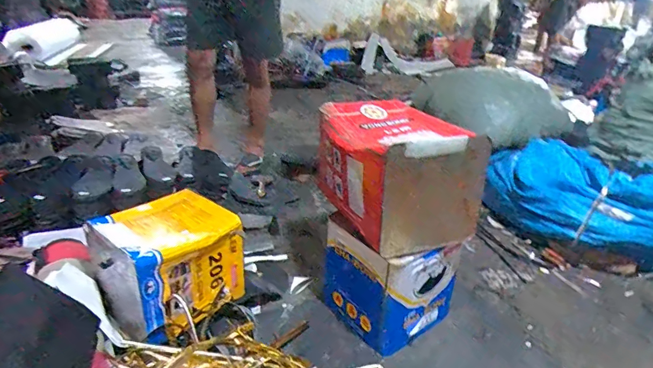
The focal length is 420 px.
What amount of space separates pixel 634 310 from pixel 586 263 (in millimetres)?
179

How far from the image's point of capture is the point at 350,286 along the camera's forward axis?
98.0cm

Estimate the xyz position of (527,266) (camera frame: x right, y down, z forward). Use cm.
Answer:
(58.5, 23.9, 123.7)

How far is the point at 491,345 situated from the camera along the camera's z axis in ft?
3.228

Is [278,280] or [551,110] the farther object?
[551,110]

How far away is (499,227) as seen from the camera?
1.376 metres

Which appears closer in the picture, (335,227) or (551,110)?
(335,227)

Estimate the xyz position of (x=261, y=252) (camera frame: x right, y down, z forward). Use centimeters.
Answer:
(-19.3, 20.3, 125.6)

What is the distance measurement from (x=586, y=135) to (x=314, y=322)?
162.0cm

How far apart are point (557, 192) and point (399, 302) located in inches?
26.46

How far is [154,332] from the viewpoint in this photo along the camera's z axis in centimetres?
87.0

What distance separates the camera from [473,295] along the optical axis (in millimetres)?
1109

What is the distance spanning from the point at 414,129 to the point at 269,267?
55.1 cm

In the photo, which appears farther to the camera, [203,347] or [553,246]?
[553,246]

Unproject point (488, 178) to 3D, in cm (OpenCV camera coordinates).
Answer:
(54.0, -1.7, 140.9)

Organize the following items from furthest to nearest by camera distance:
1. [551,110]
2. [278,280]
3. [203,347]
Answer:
1. [551,110]
2. [278,280]
3. [203,347]

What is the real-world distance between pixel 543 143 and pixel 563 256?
37.1cm

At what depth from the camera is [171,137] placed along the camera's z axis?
2.125m

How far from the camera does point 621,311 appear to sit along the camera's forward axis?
108.9cm

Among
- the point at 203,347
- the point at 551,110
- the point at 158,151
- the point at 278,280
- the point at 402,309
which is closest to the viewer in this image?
the point at 203,347

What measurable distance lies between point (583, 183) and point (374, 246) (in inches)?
29.70

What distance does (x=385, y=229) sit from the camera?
81.5 centimetres

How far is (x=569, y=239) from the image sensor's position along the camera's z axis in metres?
1.245
